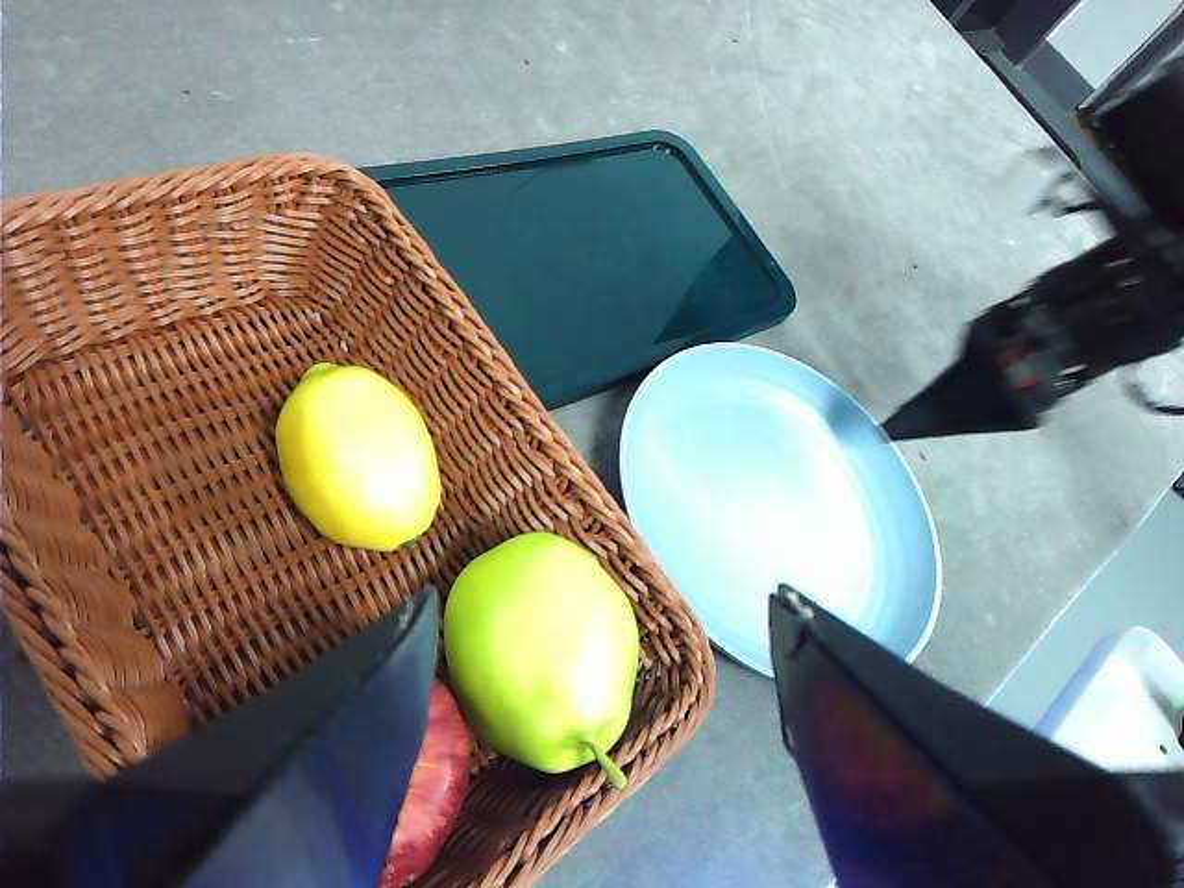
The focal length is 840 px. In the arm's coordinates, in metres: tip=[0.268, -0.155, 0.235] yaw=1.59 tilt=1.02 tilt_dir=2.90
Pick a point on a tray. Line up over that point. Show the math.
Tray: at (576, 250)
Going straight down, the gripper lands at: (371, 847)
Gap right in the picture ≈ 0.065 m
Gap up in the picture ≈ 0.319 m
Picture right, in the arm's axes = (cos(yaw), sin(yaw)) = (cos(1.59), sin(1.59)) = (-0.019, 1.000)
Picture up, in the arm's axes = (-sin(yaw), cos(yaw)) = (-1.000, -0.019)
Move = gap right × picture right + gap up × picture up = 0.065 × (-0.019, 1.000) + 0.319 × (-1.000, -0.019) = (-0.320, 0.059) m
Target = tip + move = (0.268, -0.155) + (-0.320, 0.059) = (-0.052, -0.096) m
Length of the move = √((-0.320)² + 0.059²) = 0.325 m
Lined up before the move (within 0.02 m)? 0.325 ≥ 0.02, so no
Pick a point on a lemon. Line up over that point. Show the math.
Lemon: at (356, 454)
Going straight down, the gripper lands at: (371, 847)
Gap right in the picture ≈ -0.035 m
Gap up in the picture ≈ 0.117 m
Picture right, in the arm's axes = (cos(yaw), sin(yaw)) = (cos(1.59), sin(1.59)) = (-0.019, 1.000)
Picture up, in the arm's axes = (-sin(yaw), cos(yaw)) = (-1.000, -0.019)
Move = gap right × picture right + gap up × picture up = -0.035 × (-0.019, 1.000) + 0.117 × (-1.000, -0.019) = (-0.116, -0.037) m
Target = tip + move = (0.268, -0.155) + (-0.116, -0.037) = (0.152, -0.192) m
Length of the move = √((-0.116)² + (-0.037)²) = 0.122 m
Lined up before the move (within 0.02 m)? 0.122 ≥ 0.02, so no
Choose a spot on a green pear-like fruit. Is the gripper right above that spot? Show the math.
Green pear-like fruit: at (541, 648)
Going straight down, the gripper lands at: (371, 847)
Gap right in the picture ≈ 0.034 m
Gap up in the picture ≈ 0.049 m
Picture right, in the arm's axes = (cos(yaw), sin(yaw)) = (cos(1.59), sin(1.59)) = (-0.019, 1.000)
Picture up, in the arm's axes = (-sin(yaw), cos(yaw)) = (-1.000, -0.019)
Move = gap right × picture right + gap up × picture up = 0.034 × (-0.019, 1.000) + 0.049 × (-1.000, -0.019) = (-0.050, 0.033) m
Target = tip + move = (0.268, -0.155) + (-0.050, 0.033) = (0.218, -0.122) m
Length of the move = √((-0.050)² + 0.033²) = 0.060 m
Lined up (within 0.02 m)? 0.060 ≥ 0.02, so no
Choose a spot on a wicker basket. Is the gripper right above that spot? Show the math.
Wicker basket: at (150, 278)
Going straight down, the gripper lands at: (371, 847)
Gap right in the picture ≈ -0.125 m
Gap up in the picture ≈ 0.198 m
Picture right, in the arm's axes = (cos(yaw), sin(yaw)) = (cos(1.59), sin(1.59)) = (-0.019, 1.000)
Picture up, in the arm's axes = (-sin(yaw), cos(yaw)) = (-1.000, -0.019)
Move = gap right × picture right + gap up × picture up = -0.125 × (-0.019, 1.000) + 0.198 × (-1.000, -0.019) = (-0.196, -0.129) m
Target = tip + move = (0.268, -0.155) + (-0.196, -0.129) = (0.072, -0.284) m
Length of the move = √((-0.196)² + (-0.129)²) = 0.235 m
Lined up (within 0.02 m)? 0.235 ≥ 0.02, so no
